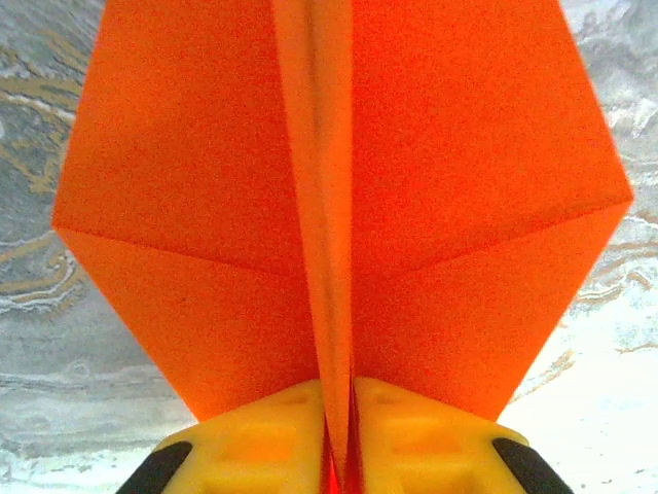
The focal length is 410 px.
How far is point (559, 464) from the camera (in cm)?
11.7
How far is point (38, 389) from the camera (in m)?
0.089
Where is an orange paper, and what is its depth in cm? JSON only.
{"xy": [433, 139], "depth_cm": 7.7}
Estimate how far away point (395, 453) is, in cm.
6.1
